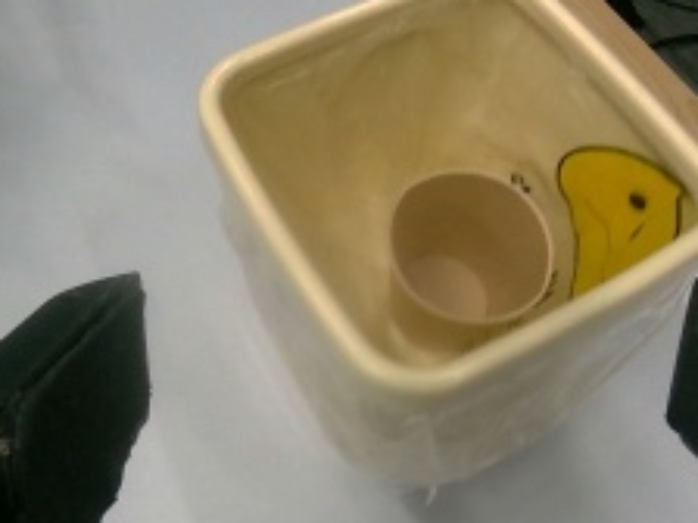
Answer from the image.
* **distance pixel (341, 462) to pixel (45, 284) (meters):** 0.19
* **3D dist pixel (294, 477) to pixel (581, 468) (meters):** 0.14
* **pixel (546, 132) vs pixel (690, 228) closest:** pixel (690, 228)
